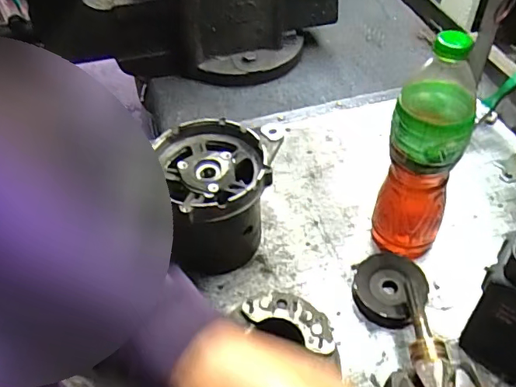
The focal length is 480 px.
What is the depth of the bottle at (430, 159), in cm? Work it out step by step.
Edges: (463, 32), (390, 252)
True size ≈ 24.8 cm
Size in the image = √((463 − 390)² + (252 − 32)²) = 232 px
Distance = focal length × true size / size in the image = 480 × 24.8 / 232 = 51.3 cm
